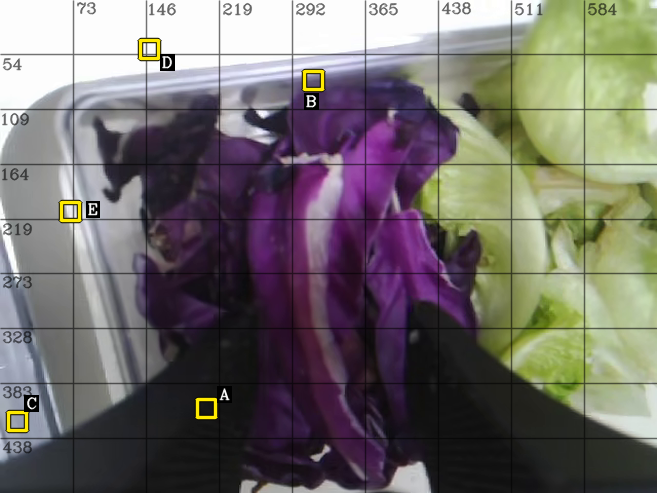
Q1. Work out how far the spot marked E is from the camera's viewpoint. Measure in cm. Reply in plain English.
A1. The spot marked E sits about 15.0cm away.

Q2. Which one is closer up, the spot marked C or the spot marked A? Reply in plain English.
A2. The spot marked A.

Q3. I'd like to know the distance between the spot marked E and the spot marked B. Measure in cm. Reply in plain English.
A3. They're about 8.2cm apart.

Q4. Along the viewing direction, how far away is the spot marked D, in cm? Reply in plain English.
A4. About 15.0cm from the camera.

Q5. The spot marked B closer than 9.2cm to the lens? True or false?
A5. false

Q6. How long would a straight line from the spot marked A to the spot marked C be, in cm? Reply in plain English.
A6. The distance is about 8.8cm.

